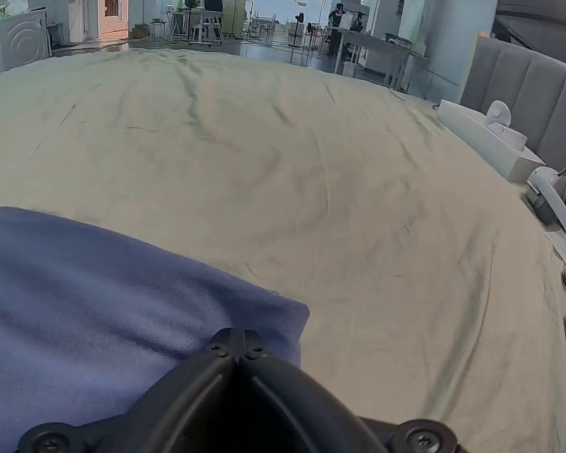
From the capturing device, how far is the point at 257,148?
0.292 m

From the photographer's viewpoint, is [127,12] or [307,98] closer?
[307,98]

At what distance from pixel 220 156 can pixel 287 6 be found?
7.090 meters

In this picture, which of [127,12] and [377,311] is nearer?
[377,311]

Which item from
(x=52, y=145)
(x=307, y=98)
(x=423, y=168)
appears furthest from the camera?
(x=307, y=98)

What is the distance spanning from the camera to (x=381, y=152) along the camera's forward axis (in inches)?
14.48

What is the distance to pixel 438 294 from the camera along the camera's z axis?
0.188m

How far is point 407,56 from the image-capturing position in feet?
9.167

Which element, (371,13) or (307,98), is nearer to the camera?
(307,98)

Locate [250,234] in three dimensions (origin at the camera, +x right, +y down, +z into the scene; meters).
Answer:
(-0.023, 0.005, 0.193)

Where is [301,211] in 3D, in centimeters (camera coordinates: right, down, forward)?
(1.5, -1.2, 22.5)

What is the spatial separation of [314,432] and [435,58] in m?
4.067

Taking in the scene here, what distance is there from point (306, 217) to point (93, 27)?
8.346 metres

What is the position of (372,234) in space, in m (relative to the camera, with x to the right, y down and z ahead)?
(0.076, 0.007, 0.224)

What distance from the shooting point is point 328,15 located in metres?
5.168

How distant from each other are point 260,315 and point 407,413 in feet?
0.332

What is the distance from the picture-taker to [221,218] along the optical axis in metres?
0.197

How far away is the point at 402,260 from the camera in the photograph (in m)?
0.209

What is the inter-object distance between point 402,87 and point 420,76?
0.702m

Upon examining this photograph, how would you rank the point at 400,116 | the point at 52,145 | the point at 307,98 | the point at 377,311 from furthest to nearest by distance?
the point at 400,116 → the point at 307,98 → the point at 52,145 → the point at 377,311

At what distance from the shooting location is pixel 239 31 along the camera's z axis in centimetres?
537.1

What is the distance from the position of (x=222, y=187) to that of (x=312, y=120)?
0.244 m

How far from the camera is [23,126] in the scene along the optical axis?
24.3 cm
